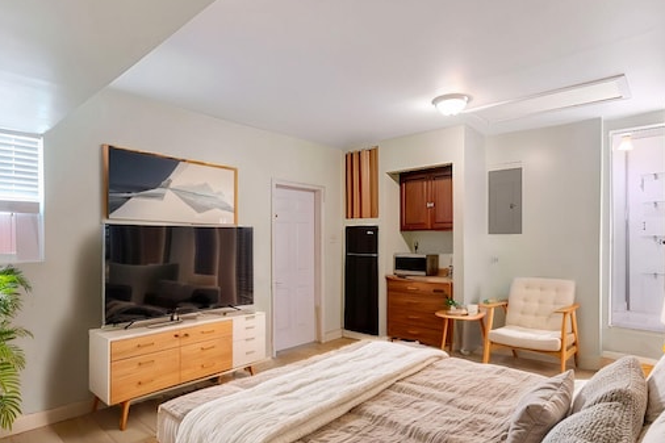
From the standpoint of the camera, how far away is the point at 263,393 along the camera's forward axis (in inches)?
73.1

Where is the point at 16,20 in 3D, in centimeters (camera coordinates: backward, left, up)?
(-149, 112, 71)

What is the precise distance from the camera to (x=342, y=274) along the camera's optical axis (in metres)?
5.27

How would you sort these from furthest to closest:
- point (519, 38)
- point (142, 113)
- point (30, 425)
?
point (142, 113)
point (30, 425)
point (519, 38)

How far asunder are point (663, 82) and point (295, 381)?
3.47m

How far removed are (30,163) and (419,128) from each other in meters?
3.51

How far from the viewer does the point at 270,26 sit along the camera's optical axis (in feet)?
7.49

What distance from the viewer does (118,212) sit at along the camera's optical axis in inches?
129

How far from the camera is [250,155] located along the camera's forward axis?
14.0 ft

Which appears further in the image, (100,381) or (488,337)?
(488,337)

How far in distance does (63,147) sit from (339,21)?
2.29 m

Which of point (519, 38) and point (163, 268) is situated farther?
point (163, 268)

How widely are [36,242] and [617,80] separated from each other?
14.6 ft

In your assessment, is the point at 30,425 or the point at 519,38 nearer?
the point at 519,38

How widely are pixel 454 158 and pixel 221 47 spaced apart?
2714mm

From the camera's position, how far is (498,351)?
175 inches

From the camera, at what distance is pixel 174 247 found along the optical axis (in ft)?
10.9

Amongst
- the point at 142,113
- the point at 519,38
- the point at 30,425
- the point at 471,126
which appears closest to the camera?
the point at 519,38

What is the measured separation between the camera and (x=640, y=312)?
4.36m

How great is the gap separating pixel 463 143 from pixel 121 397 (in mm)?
3859

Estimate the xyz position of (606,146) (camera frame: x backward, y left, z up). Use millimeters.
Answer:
(-3979, -2833, 768)

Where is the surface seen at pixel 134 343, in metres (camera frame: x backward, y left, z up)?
(-2.89, 1.43, -0.89)

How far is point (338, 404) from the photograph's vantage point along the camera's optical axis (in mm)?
1736
